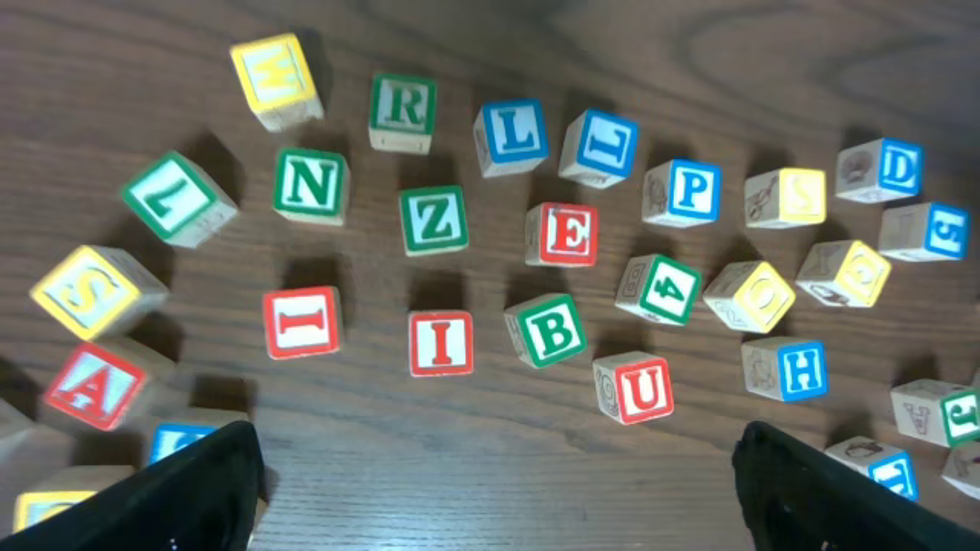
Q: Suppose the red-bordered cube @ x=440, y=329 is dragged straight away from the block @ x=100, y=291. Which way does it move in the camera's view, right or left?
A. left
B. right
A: B
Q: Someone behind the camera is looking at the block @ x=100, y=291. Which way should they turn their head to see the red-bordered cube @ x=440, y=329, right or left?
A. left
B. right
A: B
